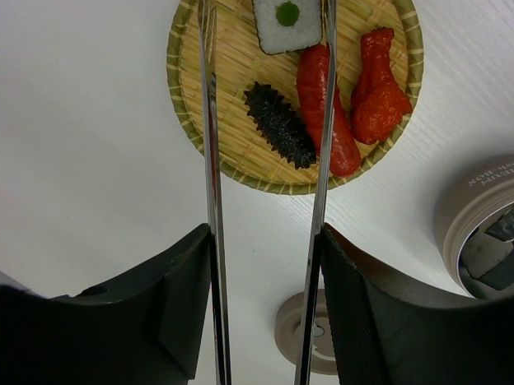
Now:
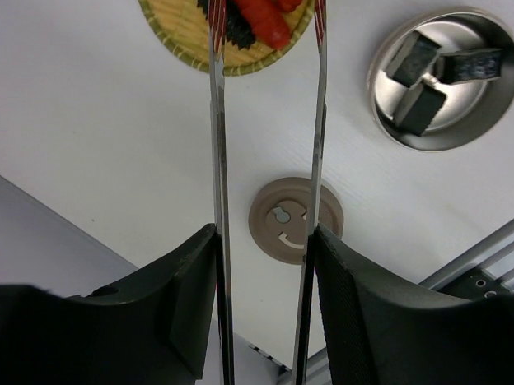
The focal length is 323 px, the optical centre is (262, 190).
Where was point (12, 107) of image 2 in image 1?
out of view
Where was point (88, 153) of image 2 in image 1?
[83, 240]
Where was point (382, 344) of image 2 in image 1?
on the gripper
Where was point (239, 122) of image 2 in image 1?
[276, 232]
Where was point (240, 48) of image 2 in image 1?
[297, 166]
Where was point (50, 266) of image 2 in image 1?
hidden
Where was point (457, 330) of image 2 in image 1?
on the gripper
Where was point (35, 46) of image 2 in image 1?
[24, 122]
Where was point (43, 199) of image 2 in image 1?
[19, 278]
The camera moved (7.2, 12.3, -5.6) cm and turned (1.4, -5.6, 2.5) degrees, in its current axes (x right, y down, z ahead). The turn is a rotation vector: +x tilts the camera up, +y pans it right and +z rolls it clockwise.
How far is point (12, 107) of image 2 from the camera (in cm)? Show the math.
Same point in image 1: out of view, so can't triangulate
Depth ≈ 42.6 cm
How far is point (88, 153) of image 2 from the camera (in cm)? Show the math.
Same point in image 1: (83, 240)
Lens distortion: small
Without the rotation = (83, 240) rotated by (-1.4, 5.6, -2.5) degrees = (124, 252)
Parallax in y = 252 − 153 = 99 px
Pixels from centre = 252 − 190 = 62 px
Depth = (focal length × move down − pixels from centre × move ahead) / parallax = (323 × 12.3 − 62 × (-5.6)) / 99 = (3972.9 − (-347.2)) / 99 = 4320.1 / 99 = 43.6 cm
